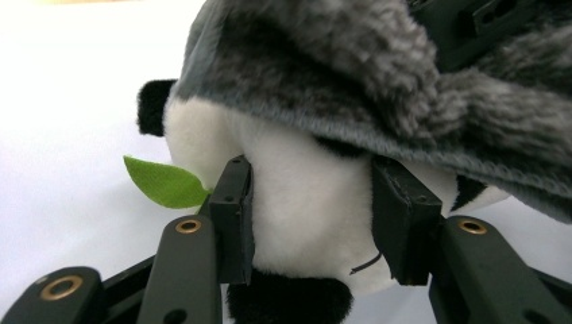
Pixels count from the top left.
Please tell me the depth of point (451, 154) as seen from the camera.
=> Around 0.085 m
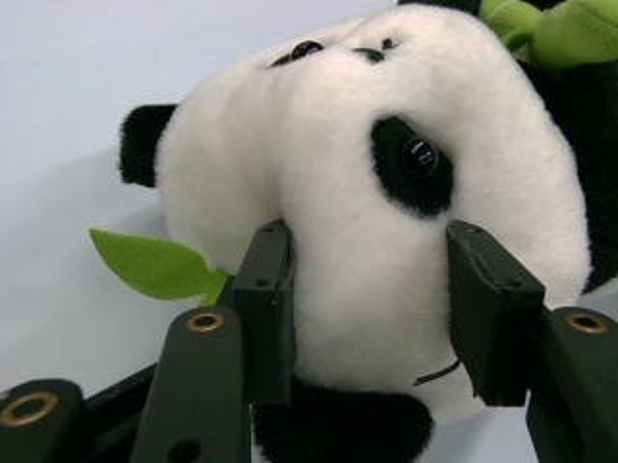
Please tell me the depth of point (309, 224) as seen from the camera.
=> Around 0.112 m
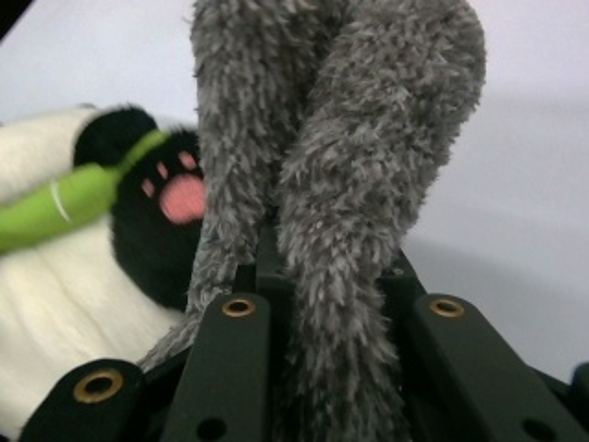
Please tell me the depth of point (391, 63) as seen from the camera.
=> Around 0.083 m
